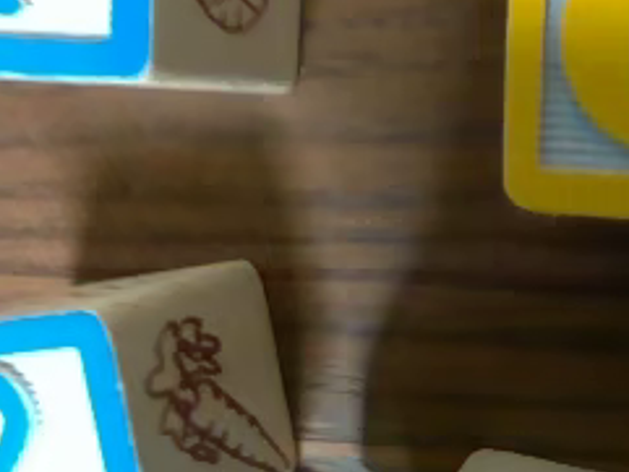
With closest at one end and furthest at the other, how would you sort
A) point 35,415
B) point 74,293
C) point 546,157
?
point 546,157 < point 35,415 < point 74,293

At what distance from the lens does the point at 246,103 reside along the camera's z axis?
0.111 m

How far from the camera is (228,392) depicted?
10.2 cm

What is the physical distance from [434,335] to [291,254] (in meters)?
0.021

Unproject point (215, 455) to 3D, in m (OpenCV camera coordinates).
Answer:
(-0.010, 0.024, 0.098)

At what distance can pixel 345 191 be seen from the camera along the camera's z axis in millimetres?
107

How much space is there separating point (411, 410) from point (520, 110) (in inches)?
2.03

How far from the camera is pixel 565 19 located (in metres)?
0.065

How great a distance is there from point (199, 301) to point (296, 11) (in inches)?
1.42

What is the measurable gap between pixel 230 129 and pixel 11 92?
1.30 inches

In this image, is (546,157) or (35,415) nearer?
(546,157)

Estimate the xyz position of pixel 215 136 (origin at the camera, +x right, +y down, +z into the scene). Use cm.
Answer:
(-1.2, -1.3, 11.4)

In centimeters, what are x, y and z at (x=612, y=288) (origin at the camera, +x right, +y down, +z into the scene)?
(3.5, 0.6, 9.5)

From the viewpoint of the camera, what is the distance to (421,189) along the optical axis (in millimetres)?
103

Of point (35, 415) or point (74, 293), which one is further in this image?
point (74, 293)

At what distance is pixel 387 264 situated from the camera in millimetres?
106

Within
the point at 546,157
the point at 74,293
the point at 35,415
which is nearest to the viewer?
the point at 546,157

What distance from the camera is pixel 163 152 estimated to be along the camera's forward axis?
11.7 centimetres

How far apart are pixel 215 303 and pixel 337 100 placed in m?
0.028

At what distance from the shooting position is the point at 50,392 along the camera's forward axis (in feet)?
0.296

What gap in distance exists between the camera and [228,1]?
9.2cm

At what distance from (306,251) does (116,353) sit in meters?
0.031
